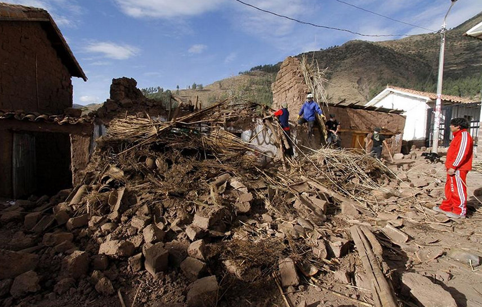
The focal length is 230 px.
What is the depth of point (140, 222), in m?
3.709
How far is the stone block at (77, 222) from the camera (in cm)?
375.4
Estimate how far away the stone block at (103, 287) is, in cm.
269.3
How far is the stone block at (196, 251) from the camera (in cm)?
312.1
